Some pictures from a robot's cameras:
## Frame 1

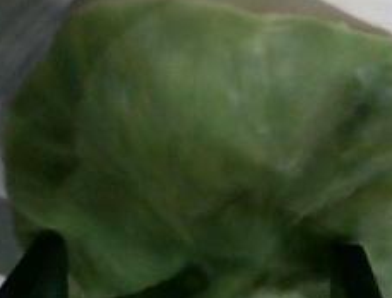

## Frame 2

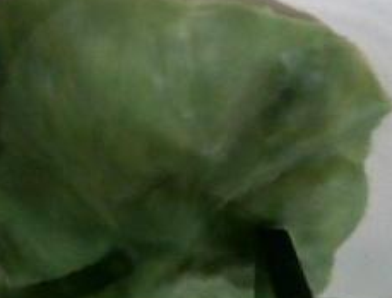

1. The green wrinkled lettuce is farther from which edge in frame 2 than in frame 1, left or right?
right
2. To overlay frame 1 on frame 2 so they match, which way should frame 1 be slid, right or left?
left
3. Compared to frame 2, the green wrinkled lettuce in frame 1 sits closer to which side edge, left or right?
right
